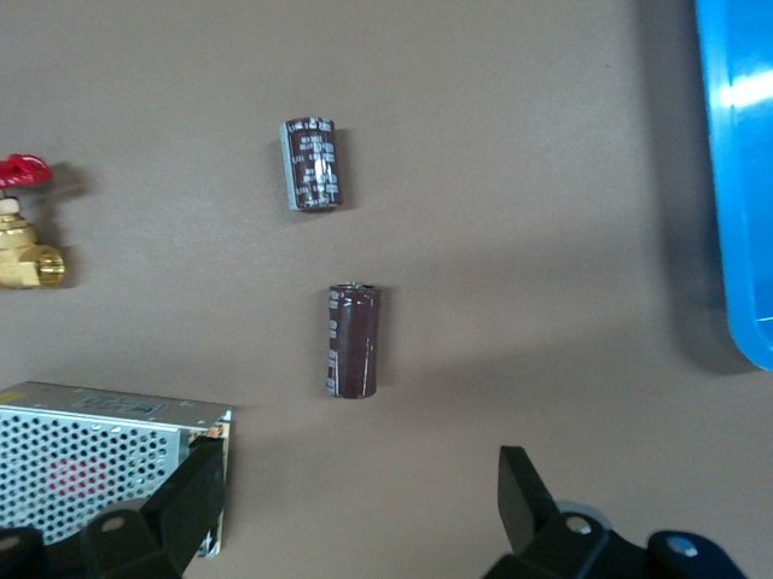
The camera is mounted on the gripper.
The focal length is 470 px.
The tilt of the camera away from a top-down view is 5°.
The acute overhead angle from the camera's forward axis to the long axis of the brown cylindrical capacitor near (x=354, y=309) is 1°.
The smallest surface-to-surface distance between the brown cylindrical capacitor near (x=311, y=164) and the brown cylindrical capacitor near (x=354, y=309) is 41 mm.
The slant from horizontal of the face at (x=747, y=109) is 0°.
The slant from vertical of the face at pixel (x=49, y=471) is 85°.
